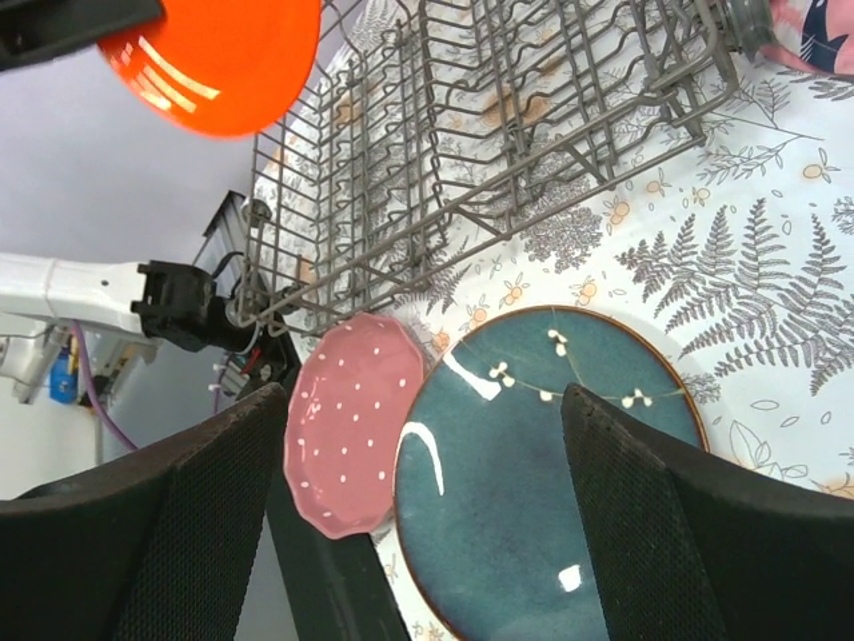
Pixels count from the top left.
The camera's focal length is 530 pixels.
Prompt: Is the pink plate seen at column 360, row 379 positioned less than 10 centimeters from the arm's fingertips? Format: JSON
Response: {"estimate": false}

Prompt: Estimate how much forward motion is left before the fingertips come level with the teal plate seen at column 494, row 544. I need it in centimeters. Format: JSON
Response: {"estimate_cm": 2.8}

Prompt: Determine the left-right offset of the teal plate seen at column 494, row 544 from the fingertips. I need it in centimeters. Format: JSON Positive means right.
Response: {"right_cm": 4.4}

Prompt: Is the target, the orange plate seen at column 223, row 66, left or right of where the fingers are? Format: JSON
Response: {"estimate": "left"}

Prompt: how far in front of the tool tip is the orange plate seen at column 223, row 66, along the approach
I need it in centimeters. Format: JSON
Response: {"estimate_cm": 20.2}

